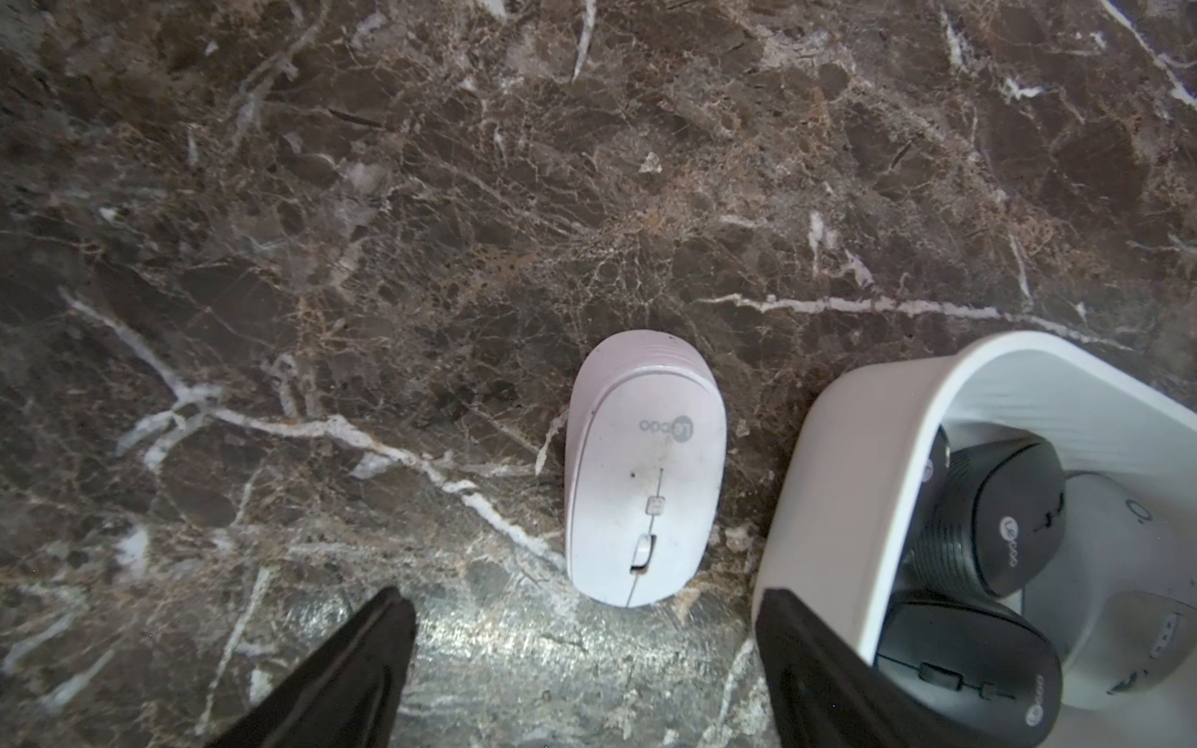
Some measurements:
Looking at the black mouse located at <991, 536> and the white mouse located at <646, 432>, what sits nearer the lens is the white mouse.
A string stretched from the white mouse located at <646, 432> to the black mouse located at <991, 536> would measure 16 cm.
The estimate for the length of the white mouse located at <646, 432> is 10 cm.
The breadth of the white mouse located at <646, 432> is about 6 cm.
